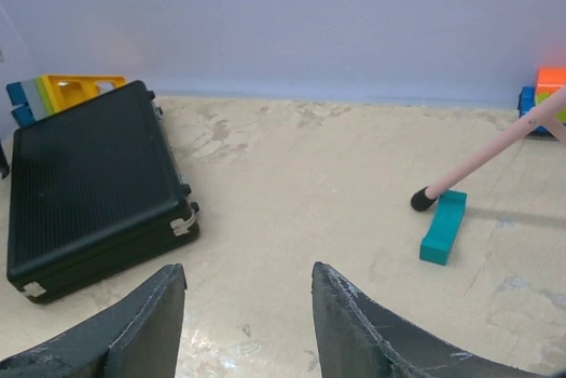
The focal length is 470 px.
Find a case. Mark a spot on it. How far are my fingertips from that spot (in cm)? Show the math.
Where the fingertips would meet: at (243, 300), depth ~ 14.8 cm
Case: at (101, 210), depth ~ 51.8 cm
Ahead = object depth - fingertip depth = 51.8 - 14.8 = 37.0 cm
Right of the fingertips ~ -16.1 cm
Down from the fingertips ~ -3.4 cm
Total distance = sqrt(ahead**2 + right**2 + down**2) = sqrt(37.0**2 + (-16.1)**2 + (-3.4)**2) = 40.5 cm
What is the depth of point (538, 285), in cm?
40.7
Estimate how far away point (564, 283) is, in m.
0.403
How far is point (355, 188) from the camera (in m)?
0.534
